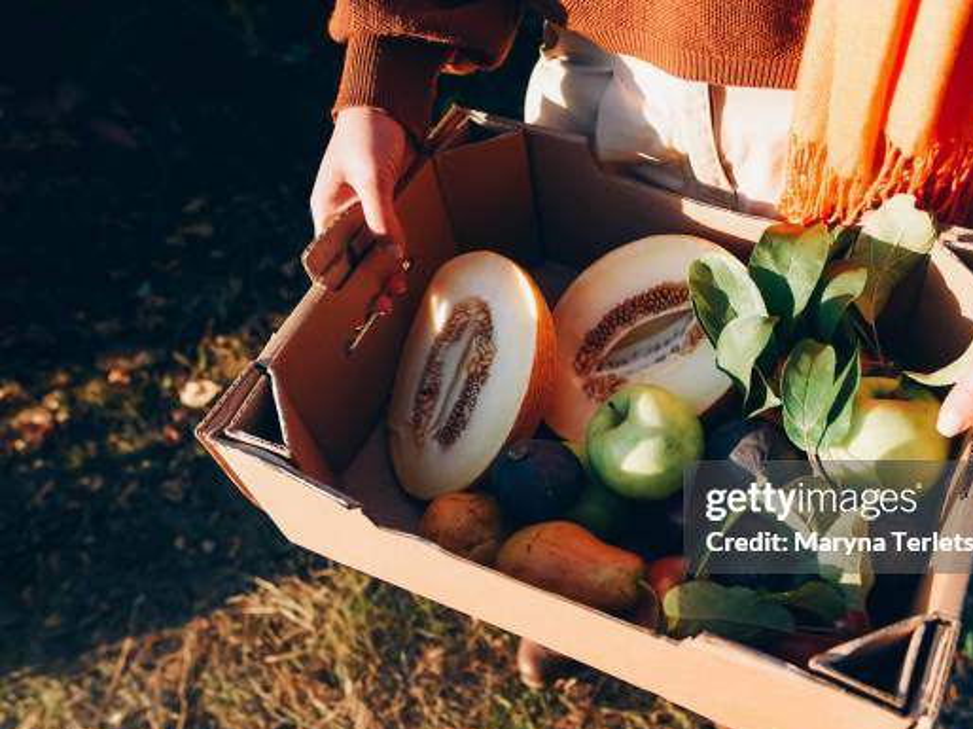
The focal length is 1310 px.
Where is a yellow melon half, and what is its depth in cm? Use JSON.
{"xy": [631, 332], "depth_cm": 84.3}
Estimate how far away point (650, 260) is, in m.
0.833
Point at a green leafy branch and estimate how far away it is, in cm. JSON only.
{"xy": [809, 313], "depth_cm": 74.2}
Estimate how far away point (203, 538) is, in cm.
108.6
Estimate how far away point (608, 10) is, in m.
0.769
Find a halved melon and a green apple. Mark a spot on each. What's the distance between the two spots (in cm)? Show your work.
Halved melon: at (470, 373), depth: about 82.4 cm
Green apple: at (890, 436), depth: about 70.1 cm
Offset across the image: about 23.8 cm
Depth offset = 82.4 - 70.1 = 12.3 cm
Total distance = sqrt(offset across the image^2 + depth offset^2) = sqrt(23.8^2 + 12.3^2) = 26.8 cm
